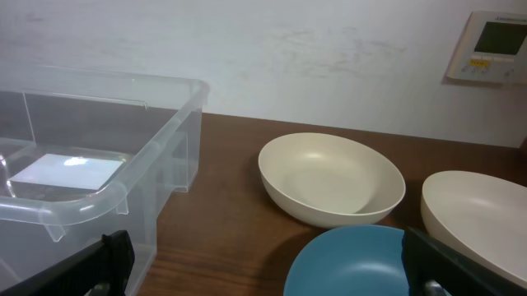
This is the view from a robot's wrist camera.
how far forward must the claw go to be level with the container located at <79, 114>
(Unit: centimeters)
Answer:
Approx. 32.4 cm.
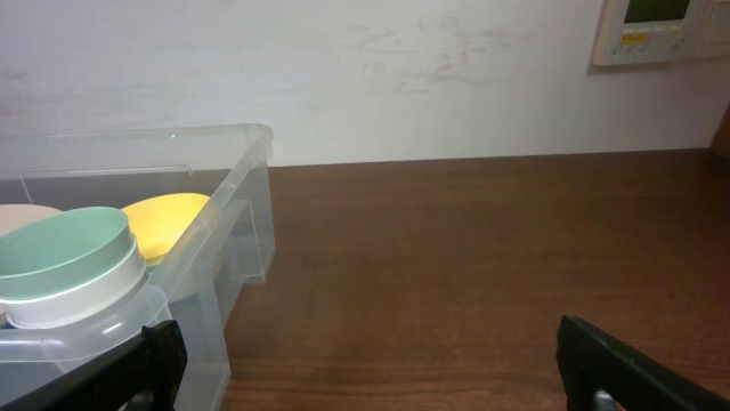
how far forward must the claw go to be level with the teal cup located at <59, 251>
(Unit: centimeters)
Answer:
Approx. 13.6 cm.
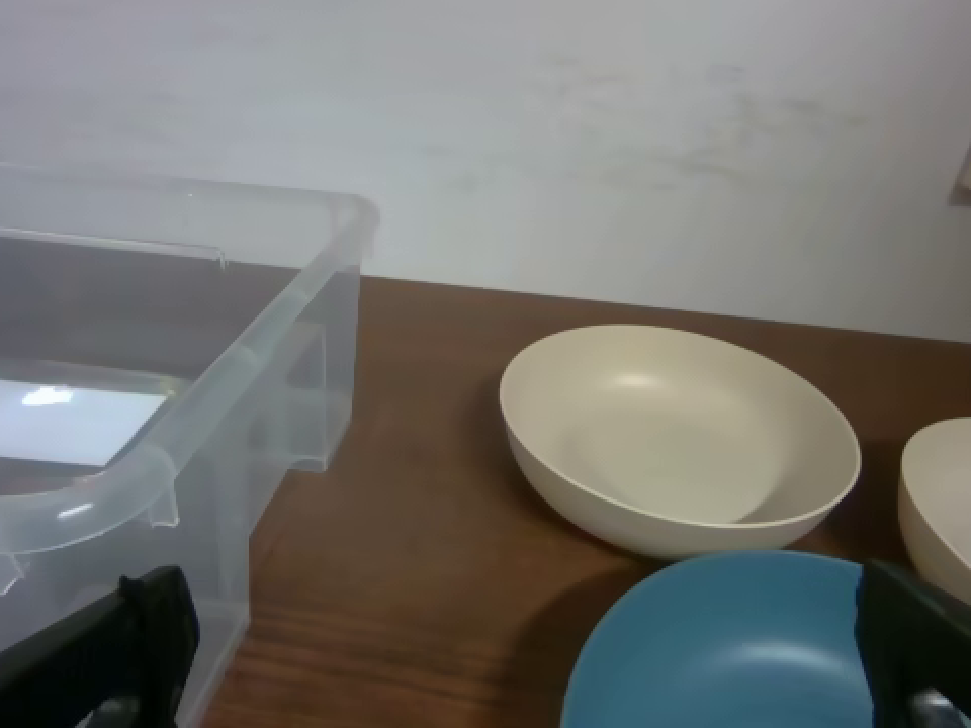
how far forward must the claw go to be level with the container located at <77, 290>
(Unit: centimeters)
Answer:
Approx. 32.2 cm.
